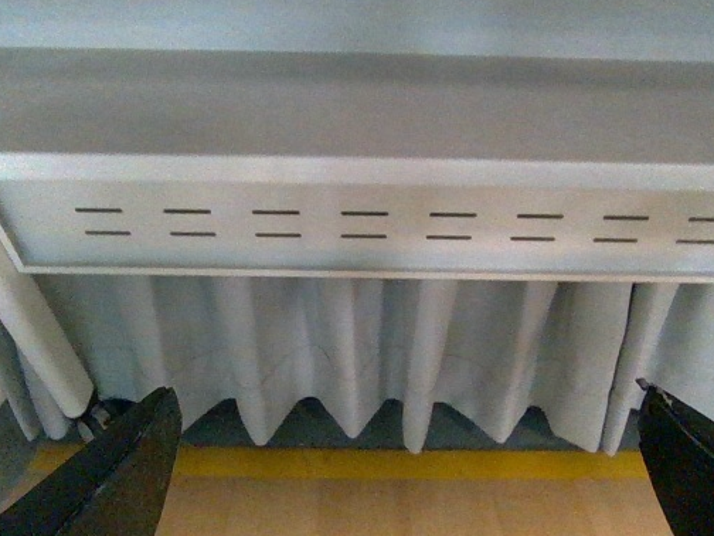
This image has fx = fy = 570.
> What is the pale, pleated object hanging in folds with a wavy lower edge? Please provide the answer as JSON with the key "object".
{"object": "curtain"}
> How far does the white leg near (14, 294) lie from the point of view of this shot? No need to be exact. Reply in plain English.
It's 59 centimetres away.
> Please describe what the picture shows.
The picture shows the edge of a white surface with a slotted panel beneath it, in front of a pale hanging curtain and above a light brown floor with a yellow strip, with dark gripper fingers visible at the lower corners.
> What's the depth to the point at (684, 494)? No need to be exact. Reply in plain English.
9 centimetres from the camera.
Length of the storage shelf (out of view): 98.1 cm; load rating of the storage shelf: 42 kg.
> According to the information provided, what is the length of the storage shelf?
98.1 cm
